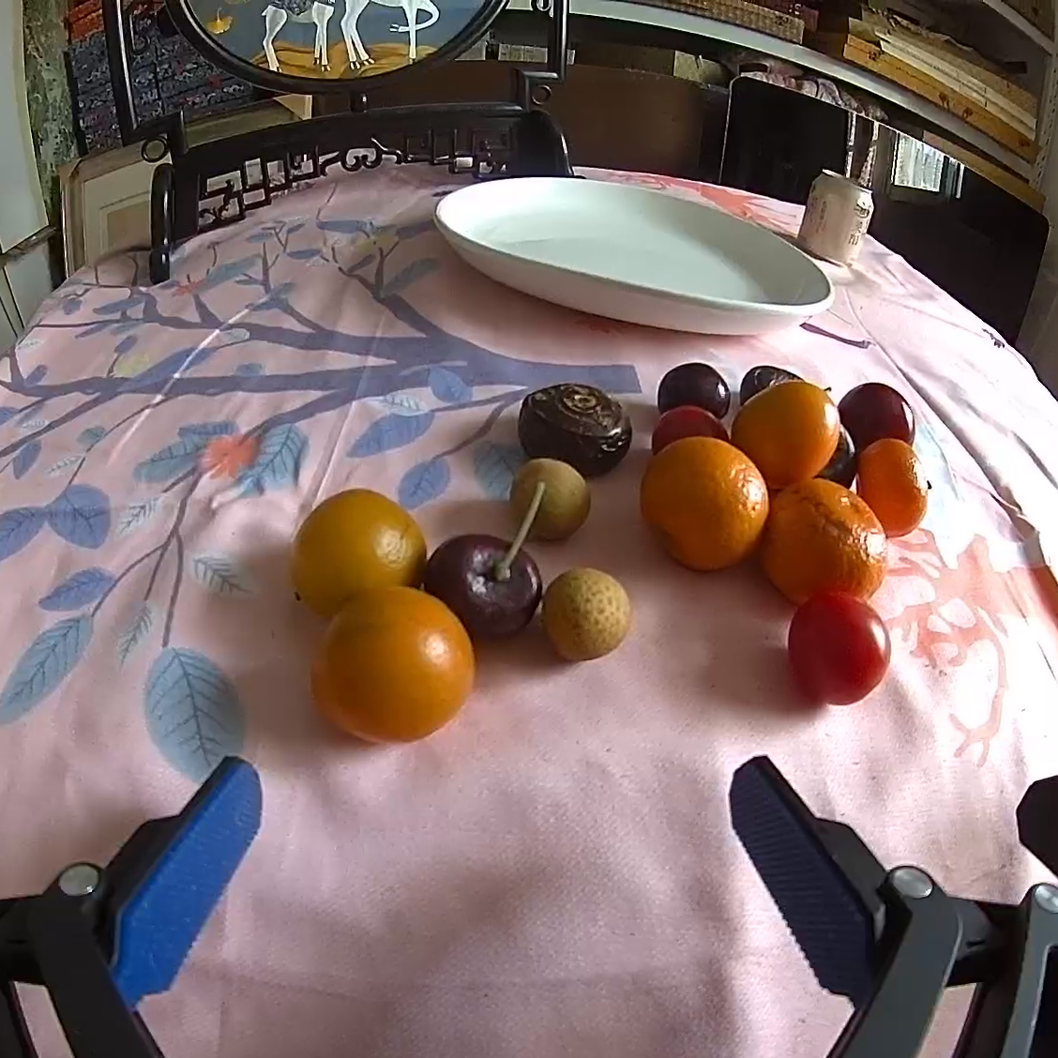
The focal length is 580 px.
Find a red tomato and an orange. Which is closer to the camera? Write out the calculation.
Red tomato: at (838, 637), depth ≈ 13.3 cm
Orange: at (703, 497), depth ≈ 15.3 cm
Compare the depths: 13.3 < 15.3
Closer to the camera: red tomato
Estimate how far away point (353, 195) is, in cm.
44.2
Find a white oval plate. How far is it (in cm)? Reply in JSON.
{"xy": [620, 251], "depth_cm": 33.6}
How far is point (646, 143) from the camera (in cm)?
88.3
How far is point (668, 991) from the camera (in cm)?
10.1
